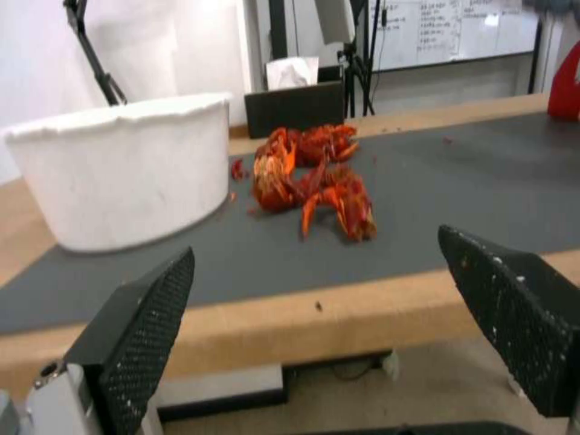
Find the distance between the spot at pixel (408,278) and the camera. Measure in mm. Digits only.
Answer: 195
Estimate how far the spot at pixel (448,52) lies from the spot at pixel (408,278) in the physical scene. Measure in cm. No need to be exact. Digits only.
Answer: 287
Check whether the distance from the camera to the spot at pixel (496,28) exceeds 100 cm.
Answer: yep
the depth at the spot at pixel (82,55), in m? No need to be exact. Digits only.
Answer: 0.70
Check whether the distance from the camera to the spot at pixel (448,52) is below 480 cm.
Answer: yep
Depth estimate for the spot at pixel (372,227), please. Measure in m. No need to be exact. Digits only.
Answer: 0.24
